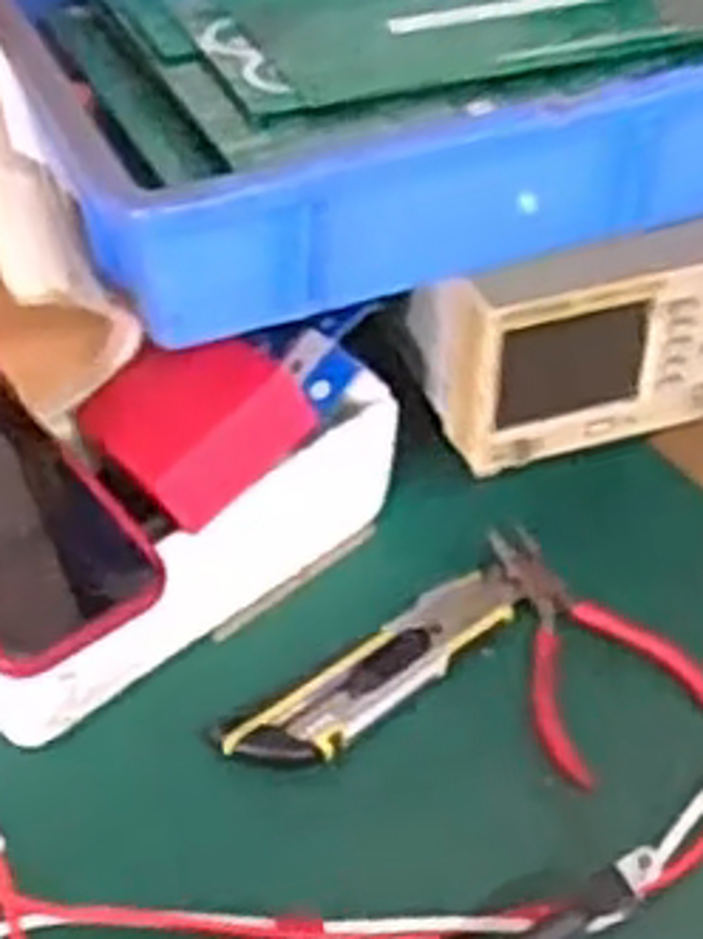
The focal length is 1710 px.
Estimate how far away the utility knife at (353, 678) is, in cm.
71.9
